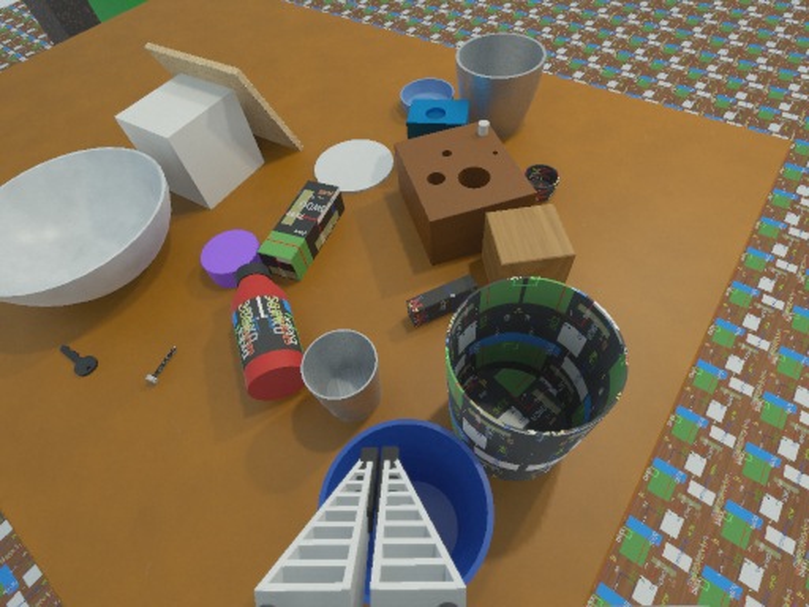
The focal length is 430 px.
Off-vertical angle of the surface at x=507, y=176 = 90 degrees
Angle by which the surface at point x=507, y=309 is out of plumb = 1 degree
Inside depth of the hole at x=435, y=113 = 5 mm
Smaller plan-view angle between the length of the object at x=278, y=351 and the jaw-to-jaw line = 69 degrees
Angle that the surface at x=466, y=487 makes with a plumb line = 9 degrees
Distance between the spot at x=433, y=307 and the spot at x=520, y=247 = 84 mm
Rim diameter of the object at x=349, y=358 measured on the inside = 50 mm
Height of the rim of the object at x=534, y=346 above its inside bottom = 112 mm
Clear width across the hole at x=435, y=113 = 21 mm
